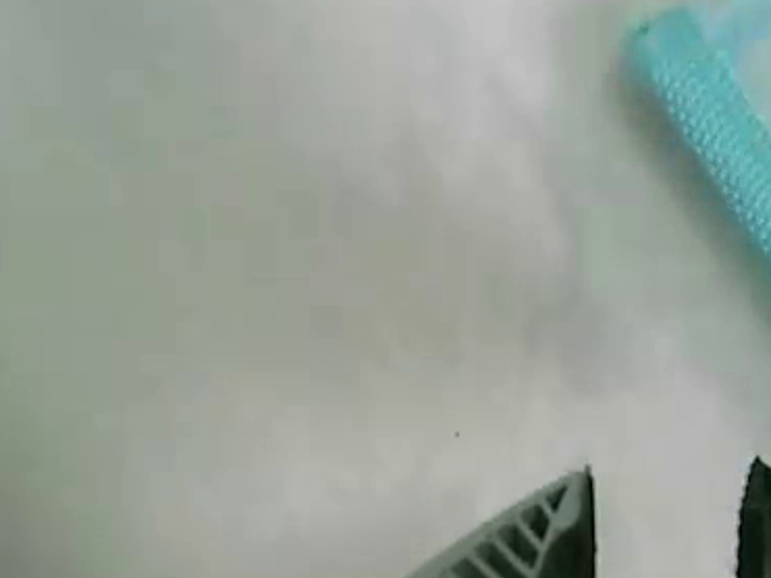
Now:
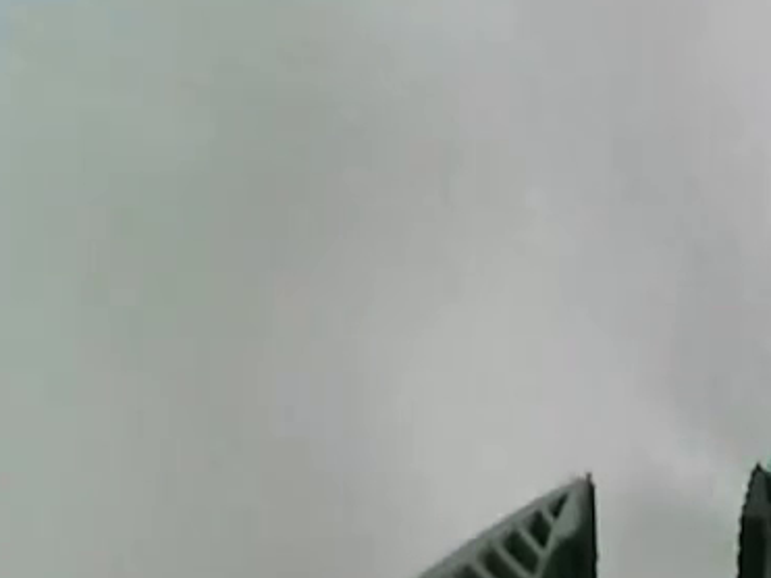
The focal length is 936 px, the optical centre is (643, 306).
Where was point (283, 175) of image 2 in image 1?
out of view
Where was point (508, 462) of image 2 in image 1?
[172, 394]
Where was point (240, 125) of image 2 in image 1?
out of view
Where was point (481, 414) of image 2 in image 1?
[103, 326]
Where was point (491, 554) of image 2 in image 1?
on the gripper
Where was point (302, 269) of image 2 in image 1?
out of view
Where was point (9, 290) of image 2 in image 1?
out of view
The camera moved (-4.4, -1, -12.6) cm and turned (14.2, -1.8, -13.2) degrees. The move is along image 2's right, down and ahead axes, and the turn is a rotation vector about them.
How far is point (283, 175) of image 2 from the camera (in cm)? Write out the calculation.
Match in image 1: out of view, so can't triangulate
Depth by eye ~ 31.9 cm
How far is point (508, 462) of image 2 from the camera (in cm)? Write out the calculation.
Match in image 1: (172, 394)
Lens distortion: small
Corrected for the turn = (172, 394) rotated by (-14.2, 1.8, 13.2) degrees = (155, 520)
Disparity in x = 155 - 508 = -353 px
Pixels from centre = 155 - 643 = -488 px
Depth = (focal length * move right - pixels from centre * move ahead) / disparity = (936 * (-4.4) - (-488) * (-12.6)) / (-353) = (-4118.4 - 6148.8) / (-353) = -10267.2 / (-353) = 29.1 cm
